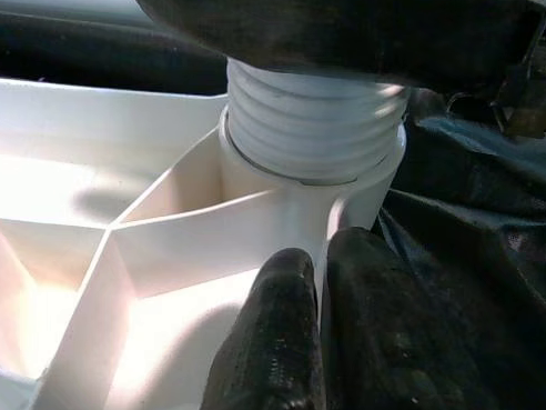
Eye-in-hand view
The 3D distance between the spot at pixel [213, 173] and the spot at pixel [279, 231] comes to 3 centimeters.
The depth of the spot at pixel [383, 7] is 7 centimeters.
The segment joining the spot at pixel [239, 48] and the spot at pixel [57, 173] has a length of 15 centimeters.
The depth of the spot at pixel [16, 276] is 14 centimeters.
